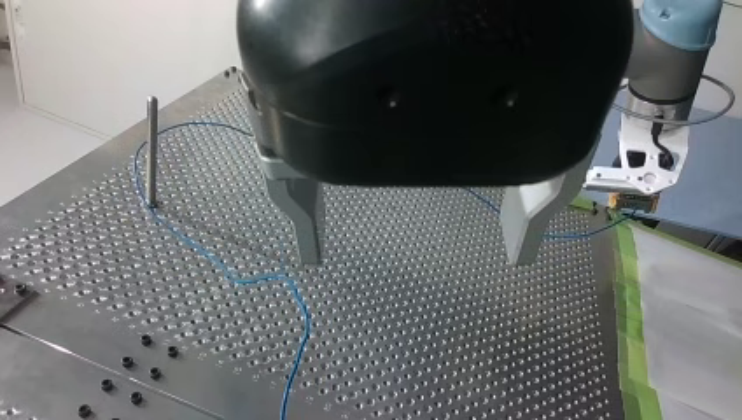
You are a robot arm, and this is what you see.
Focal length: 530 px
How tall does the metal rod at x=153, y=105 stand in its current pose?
Approximately 14.9 cm.
